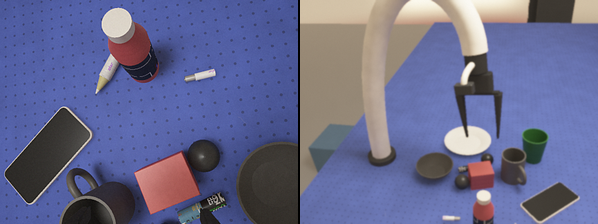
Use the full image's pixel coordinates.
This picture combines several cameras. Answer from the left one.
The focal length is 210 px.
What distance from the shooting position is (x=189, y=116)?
1.022 ft

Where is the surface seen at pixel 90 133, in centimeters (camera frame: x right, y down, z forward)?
(-9.0, 3.3, 32.7)

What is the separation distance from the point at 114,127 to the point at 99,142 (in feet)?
0.110

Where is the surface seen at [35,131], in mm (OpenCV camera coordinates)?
(-187, 32, 353)

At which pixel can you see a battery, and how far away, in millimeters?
(195, 208), 278 millimeters

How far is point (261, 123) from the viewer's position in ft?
0.960

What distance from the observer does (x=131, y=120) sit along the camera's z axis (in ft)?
1.072

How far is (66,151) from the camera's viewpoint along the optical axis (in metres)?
0.330

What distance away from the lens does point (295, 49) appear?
29.7cm

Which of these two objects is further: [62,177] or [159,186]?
[62,177]

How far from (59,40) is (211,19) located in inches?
9.89

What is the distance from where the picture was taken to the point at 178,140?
1.017 feet

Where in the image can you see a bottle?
(130,45)

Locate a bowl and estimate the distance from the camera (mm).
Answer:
[284, 190], 273 mm

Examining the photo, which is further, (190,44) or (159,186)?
(190,44)

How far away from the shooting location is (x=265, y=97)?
29.6cm

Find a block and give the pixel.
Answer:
(167, 182)

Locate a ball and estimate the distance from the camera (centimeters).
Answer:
[203,156], 26.0 centimeters

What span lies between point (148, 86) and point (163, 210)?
0.183 metres

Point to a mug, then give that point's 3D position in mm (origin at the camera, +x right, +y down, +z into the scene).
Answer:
(100,215), at (-72, 152, 312)

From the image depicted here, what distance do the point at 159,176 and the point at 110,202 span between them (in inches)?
2.52

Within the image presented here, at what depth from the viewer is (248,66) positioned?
30.6 cm
